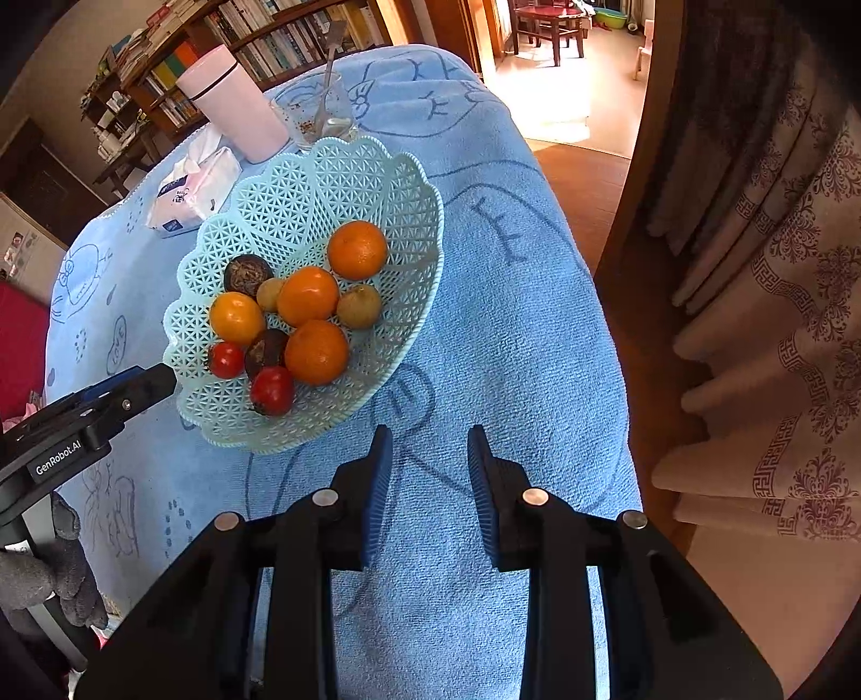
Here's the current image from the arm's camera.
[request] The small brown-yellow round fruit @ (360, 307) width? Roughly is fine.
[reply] 3 centimetres.
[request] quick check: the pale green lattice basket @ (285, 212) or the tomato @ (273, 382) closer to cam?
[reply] The tomato.
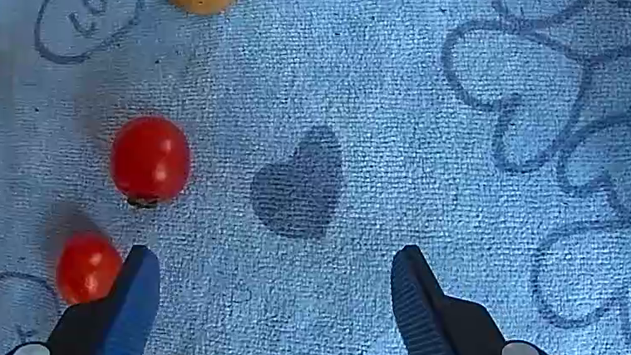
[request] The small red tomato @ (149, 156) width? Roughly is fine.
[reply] 3 centimetres.
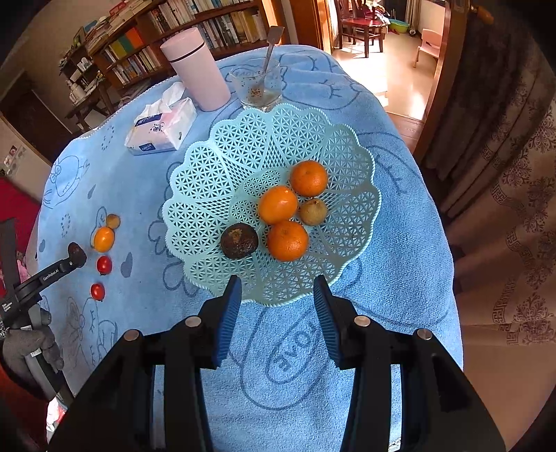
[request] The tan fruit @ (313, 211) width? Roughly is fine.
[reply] 3 centimetres.
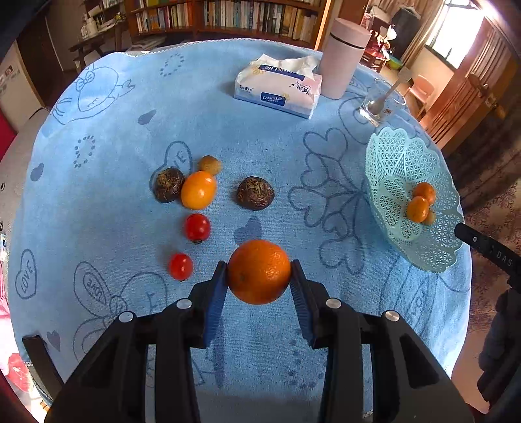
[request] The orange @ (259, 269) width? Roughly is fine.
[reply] 3 centimetres.
